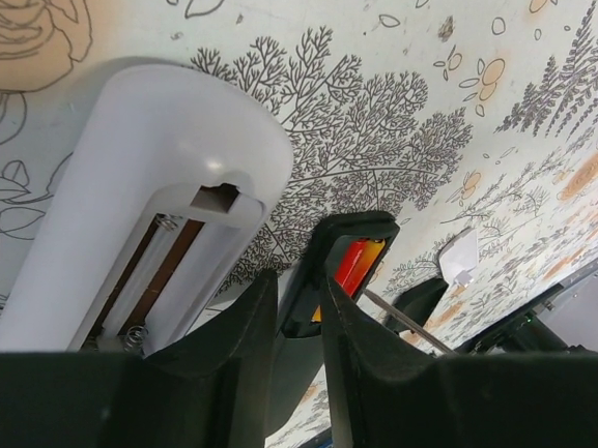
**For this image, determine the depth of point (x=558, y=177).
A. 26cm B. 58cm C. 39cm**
A.

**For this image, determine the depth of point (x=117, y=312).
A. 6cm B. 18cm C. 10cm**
C.

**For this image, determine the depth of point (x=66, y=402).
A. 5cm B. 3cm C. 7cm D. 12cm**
B.

